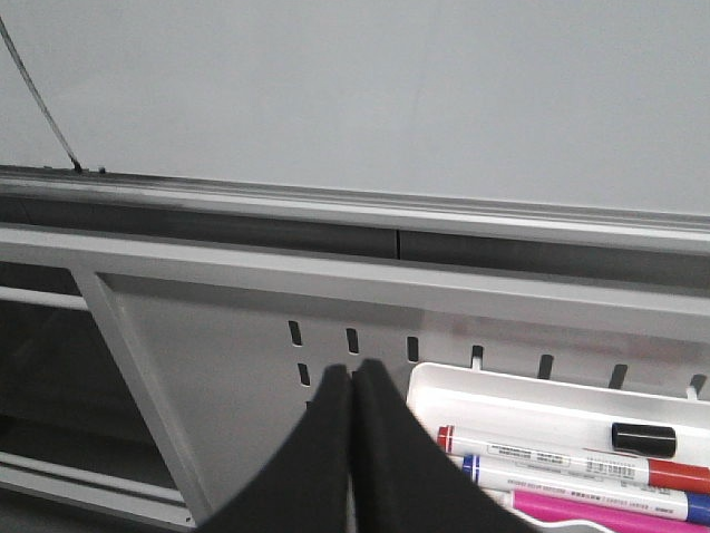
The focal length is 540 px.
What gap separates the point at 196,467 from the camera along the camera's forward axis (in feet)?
1.69

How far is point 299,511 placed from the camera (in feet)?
0.21

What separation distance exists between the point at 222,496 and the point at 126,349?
212 mm

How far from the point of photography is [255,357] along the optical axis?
0.40 metres

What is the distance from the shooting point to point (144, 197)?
0.31m

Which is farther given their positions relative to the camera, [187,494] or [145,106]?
[187,494]

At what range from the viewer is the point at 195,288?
1.182 feet

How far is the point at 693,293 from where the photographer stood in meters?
0.28

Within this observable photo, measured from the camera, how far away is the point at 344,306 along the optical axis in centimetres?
34.0

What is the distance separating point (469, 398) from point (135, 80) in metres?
0.27

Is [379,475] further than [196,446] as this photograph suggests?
No

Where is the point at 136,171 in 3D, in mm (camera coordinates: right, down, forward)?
(-122, -53, 306)

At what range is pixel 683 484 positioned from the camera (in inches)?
11.70

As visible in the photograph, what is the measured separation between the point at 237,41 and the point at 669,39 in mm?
176

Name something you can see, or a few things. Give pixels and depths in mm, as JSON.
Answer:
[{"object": "tray", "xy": [523, 406], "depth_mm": 348}, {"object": "black cap", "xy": [643, 438], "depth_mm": 318}]

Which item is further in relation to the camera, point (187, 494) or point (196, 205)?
point (187, 494)

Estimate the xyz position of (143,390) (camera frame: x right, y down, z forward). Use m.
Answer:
(-0.168, 0.098, 0.439)

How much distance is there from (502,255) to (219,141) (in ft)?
0.52
